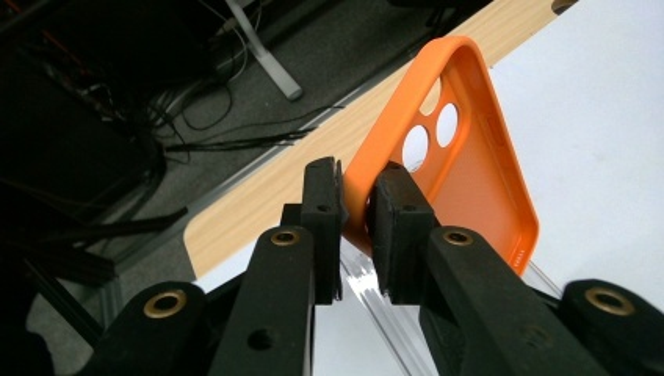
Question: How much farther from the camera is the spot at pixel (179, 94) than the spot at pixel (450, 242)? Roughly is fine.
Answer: about 1.6 meters

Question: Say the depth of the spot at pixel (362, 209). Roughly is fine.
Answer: about 0.1 meters

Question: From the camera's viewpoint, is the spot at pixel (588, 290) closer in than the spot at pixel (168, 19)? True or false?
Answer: true

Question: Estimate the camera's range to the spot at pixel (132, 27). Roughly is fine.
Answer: about 1.3 meters

